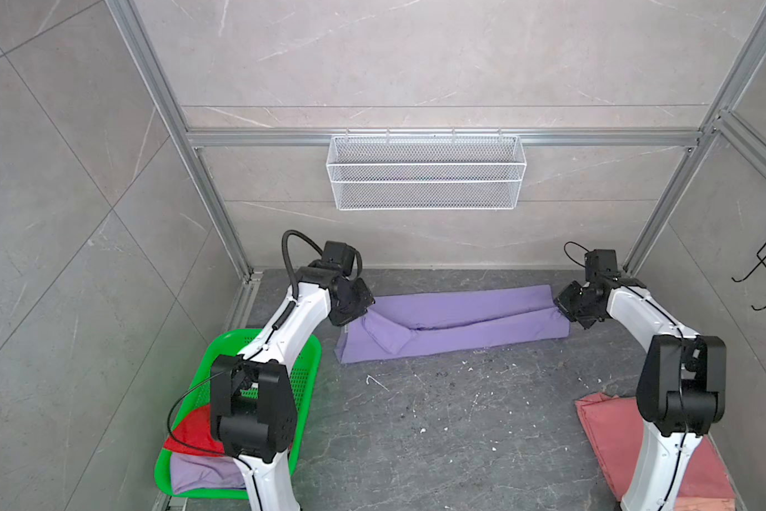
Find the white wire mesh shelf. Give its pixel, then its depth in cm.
(487, 176), 89.8 cm
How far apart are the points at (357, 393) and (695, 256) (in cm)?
90.0
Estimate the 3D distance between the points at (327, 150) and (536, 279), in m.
0.689
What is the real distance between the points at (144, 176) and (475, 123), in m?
0.709
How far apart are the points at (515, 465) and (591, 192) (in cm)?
71.2
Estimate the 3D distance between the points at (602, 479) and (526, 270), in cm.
60.8
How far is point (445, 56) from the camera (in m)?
0.810
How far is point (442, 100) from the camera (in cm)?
87.9
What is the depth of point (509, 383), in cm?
98.6
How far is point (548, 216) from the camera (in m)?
1.118
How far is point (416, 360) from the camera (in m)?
1.027
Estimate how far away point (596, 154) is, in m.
0.988
